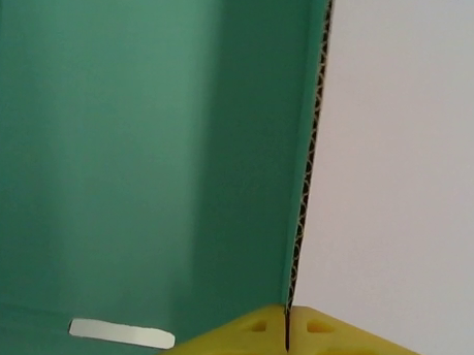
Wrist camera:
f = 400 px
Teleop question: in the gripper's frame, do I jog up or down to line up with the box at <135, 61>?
up

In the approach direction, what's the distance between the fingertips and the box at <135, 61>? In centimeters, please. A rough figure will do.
7 centimeters

